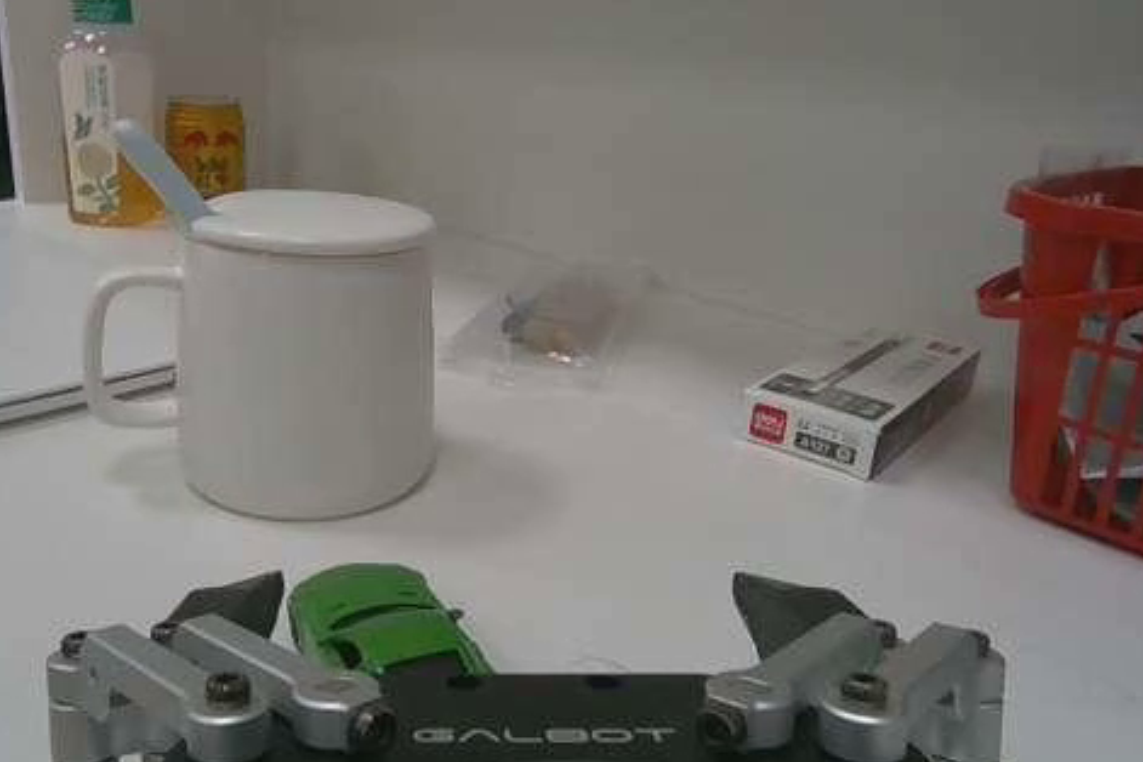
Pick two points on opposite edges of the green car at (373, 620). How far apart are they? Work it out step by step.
True size ≈ 4.3 cm
Endpoints: (290, 624), (460, 617)
Size in pixels = √((460 - 290)² + (624 - 617)²) = 170 px
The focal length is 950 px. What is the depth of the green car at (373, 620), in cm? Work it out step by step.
Distance = focal length × true size / size in pixels = 950 × 4.3 / 170 = 24.0 cm
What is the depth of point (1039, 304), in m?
0.313
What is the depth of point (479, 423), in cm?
40.4
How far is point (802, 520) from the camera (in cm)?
33.8
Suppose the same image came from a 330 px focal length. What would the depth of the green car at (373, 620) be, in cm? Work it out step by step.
Distance = focal length × true size / size in pixels = 330 × 4.3 / 170 = 8.3 cm
